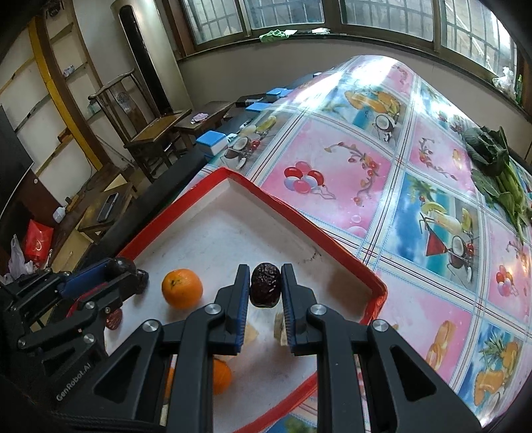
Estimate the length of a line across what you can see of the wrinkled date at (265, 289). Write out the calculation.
True size ≈ 2.7 cm
Opposite edges: (264, 308), (267, 262)
Size in the image = √((267 − 264)² + (308 − 262)²) = 46 px
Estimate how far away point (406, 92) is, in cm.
25.1
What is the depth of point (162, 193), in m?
0.268
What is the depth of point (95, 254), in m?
0.230
